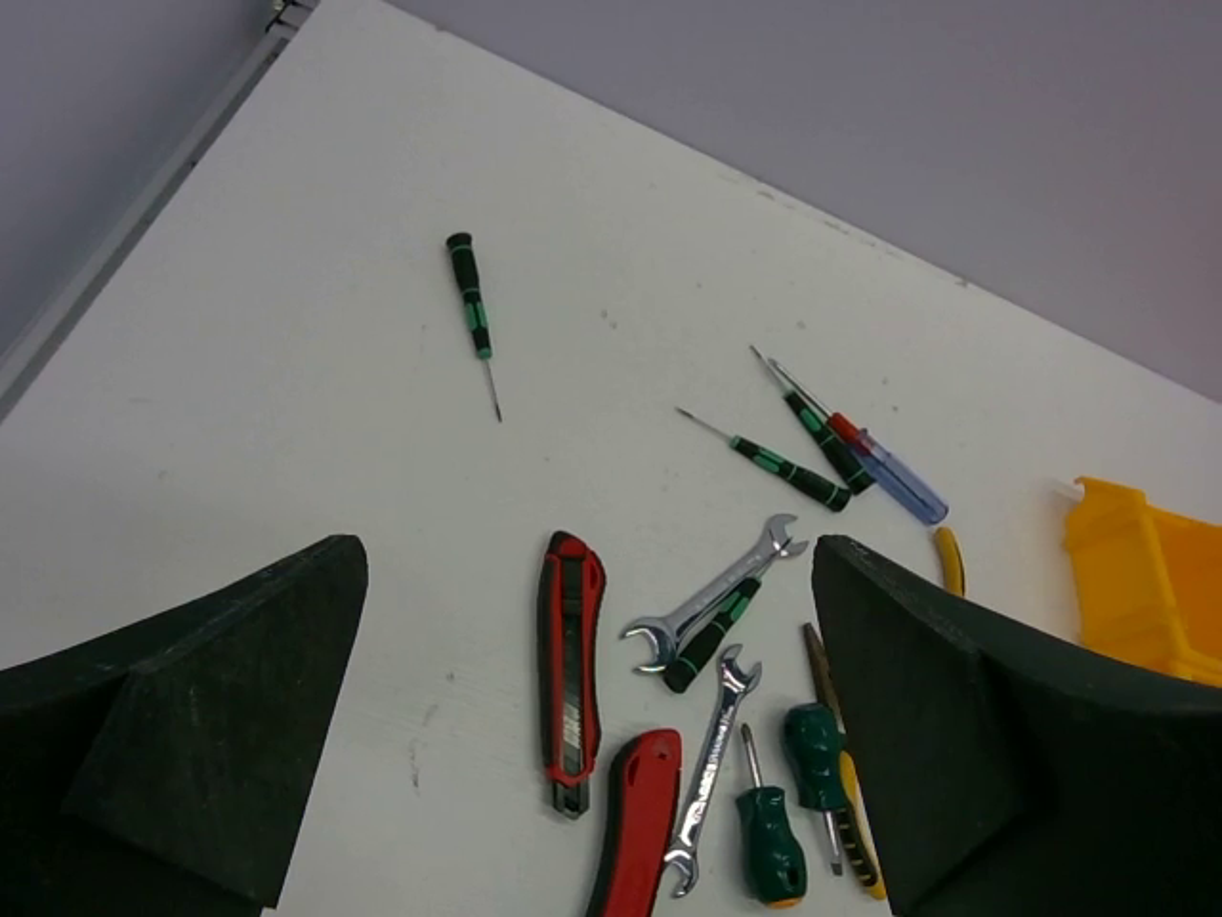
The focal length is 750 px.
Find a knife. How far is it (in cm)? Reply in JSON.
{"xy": [568, 669], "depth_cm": 41.7}
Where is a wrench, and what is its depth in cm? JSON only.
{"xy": [711, 595], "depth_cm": 48.5}
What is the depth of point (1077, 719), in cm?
6.4
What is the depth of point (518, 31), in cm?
63.7
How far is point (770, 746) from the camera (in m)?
0.459
